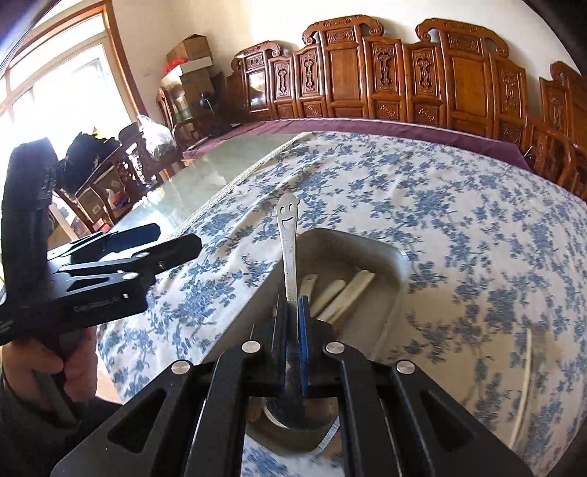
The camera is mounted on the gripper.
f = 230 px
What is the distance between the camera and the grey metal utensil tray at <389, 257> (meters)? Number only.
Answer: 0.217
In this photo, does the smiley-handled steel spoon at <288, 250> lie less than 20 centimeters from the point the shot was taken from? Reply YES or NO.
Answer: YES.
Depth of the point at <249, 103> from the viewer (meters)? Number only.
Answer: 1.511
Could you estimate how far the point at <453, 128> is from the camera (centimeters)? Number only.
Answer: 81.2
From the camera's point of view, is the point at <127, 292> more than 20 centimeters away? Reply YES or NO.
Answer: NO.
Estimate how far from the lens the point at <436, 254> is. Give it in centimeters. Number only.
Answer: 24.9
